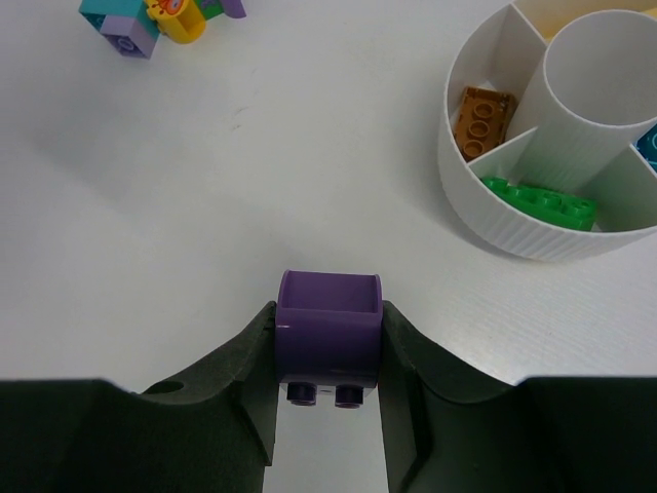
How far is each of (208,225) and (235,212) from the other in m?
0.025

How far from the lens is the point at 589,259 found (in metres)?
0.276

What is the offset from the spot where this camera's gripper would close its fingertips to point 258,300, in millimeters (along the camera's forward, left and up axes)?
(160, 56, -16)

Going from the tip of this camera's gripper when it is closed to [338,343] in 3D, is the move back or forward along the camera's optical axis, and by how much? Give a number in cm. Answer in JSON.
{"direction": "back", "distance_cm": 2.5}

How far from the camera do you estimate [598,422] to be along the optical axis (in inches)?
1.24

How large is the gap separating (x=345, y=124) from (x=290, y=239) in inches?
4.16

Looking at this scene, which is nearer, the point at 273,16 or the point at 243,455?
the point at 243,455

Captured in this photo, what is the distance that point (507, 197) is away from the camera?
0.225 meters

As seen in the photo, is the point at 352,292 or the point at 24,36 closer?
the point at 352,292

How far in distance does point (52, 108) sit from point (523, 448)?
1.585 ft

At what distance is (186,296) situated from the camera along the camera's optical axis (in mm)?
319

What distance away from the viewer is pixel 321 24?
1.181ft

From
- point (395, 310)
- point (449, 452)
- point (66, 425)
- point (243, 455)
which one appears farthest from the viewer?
point (395, 310)

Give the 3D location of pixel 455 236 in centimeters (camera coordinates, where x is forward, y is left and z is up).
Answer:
(29.5, -8.9, 0.9)

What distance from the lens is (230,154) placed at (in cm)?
34.3

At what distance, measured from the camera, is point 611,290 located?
269mm

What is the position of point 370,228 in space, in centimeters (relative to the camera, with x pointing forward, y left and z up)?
(30.7, -2.8, 1.6)

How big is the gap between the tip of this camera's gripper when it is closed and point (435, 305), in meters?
0.157

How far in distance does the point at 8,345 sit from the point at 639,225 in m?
0.464

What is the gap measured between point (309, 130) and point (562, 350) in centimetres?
24.9

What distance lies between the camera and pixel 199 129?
355mm

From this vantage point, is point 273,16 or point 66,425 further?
point 273,16

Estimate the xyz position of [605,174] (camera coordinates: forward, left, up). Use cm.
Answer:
(22.3, -15.2, 4.2)

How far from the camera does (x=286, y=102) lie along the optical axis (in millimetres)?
347

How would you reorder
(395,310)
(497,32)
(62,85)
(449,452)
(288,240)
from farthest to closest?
1. (62,85)
2. (288,240)
3. (497,32)
4. (395,310)
5. (449,452)

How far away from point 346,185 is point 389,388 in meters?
0.230

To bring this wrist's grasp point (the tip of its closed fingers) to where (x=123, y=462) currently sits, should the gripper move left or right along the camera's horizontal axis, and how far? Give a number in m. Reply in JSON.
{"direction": "left", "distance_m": 0.019}
